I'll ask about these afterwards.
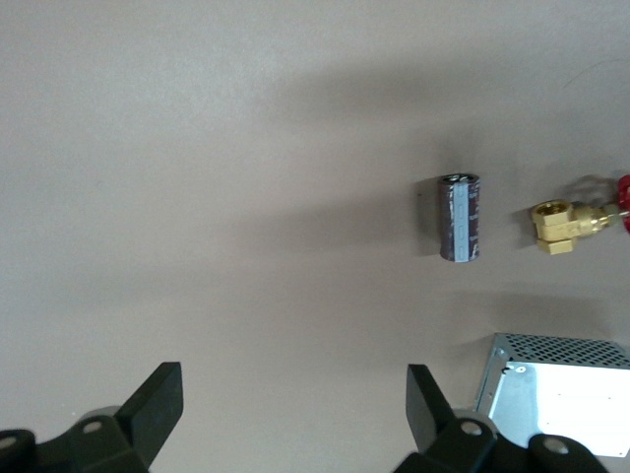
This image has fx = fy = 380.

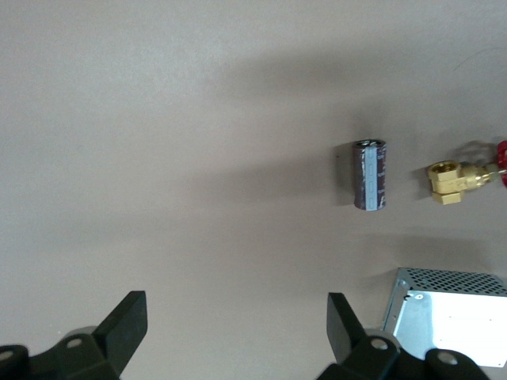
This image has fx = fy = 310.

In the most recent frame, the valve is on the right.
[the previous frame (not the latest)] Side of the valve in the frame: right.
